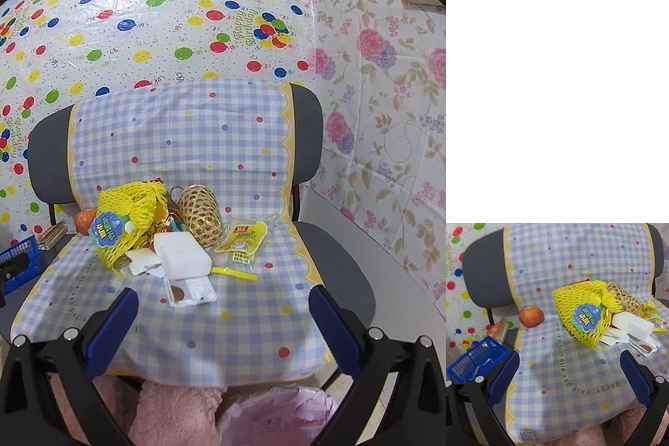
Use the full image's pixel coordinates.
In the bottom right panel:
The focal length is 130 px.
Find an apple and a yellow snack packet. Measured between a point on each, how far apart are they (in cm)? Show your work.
Apple: at (531, 316), depth: about 40.0 cm
Yellow snack packet: at (651, 311), depth: about 37.0 cm
Gap in the image plane: about 39.3 cm
Depth gap = 40.0 - 37.0 = 3.0 cm
Total distance = sqrt(gap in the image plane^2 + depth gap^2) = sqrt(39.3^2 + 3.0^2) = 39.4 cm
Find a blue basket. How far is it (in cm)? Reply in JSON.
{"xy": [478, 364], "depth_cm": 27.5}
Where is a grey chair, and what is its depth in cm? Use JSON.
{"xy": [484, 272], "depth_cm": 35.4}
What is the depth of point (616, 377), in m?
0.227
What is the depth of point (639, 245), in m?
0.406
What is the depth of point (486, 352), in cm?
29.9
